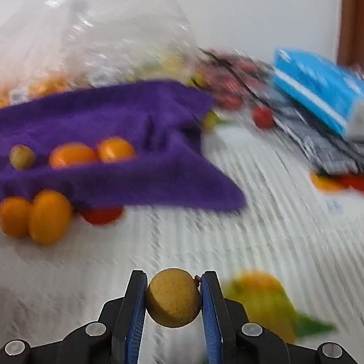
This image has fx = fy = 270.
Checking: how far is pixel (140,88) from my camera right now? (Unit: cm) 35.0 cm, roughly.
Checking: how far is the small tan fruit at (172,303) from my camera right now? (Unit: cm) 10.0 cm, roughly.
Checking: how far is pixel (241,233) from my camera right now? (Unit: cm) 18.5 cm, roughly.
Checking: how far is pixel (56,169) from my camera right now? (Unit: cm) 19.3 cm, roughly.
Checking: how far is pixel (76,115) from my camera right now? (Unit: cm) 34.9 cm, roughly.
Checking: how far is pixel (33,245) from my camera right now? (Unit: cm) 18.0 cm, roughly.
